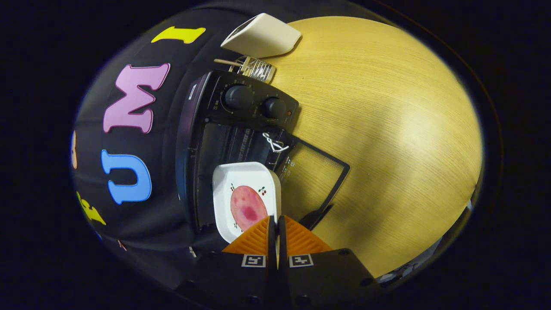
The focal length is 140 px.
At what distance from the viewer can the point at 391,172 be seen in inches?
6.52

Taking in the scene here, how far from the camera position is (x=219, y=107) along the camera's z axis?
6.35 inches

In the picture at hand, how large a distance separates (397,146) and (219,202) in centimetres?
32.3

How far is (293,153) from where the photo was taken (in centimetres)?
29.7

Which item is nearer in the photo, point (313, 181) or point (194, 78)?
point (313, 181)

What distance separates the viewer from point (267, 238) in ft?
0.312

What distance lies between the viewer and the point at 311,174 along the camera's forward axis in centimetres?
26.6

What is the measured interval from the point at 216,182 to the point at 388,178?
295 mm

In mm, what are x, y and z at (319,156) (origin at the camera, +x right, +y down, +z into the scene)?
(82, 4, 254)

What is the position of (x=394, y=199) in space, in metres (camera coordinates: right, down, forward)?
(0.192, 0.080, 0.156)

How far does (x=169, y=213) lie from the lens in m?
0.591

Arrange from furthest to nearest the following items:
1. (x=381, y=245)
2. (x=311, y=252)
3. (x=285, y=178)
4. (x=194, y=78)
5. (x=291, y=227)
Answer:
1. (x=194, y=78)
2. (x=285, y=178)
3. (x=381, y=245)
4. (x=291, y=227)
5. (x=311, y=252)

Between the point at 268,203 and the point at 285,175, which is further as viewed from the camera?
the point at 285,175

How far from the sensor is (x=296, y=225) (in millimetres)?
117

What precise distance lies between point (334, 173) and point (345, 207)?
7.4 cm

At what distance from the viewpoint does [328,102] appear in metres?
0.237

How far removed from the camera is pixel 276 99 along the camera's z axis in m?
0.201

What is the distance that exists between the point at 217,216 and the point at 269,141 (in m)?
0.184

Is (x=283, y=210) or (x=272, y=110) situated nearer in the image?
(x=272, y=110)

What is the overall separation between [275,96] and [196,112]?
0.124m

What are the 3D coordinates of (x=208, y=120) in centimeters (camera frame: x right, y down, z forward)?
(-8.5, -5.1, 16.1)

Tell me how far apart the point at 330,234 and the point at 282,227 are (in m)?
0.194

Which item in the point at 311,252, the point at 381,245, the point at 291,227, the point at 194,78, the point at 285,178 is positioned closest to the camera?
the point at 311,252
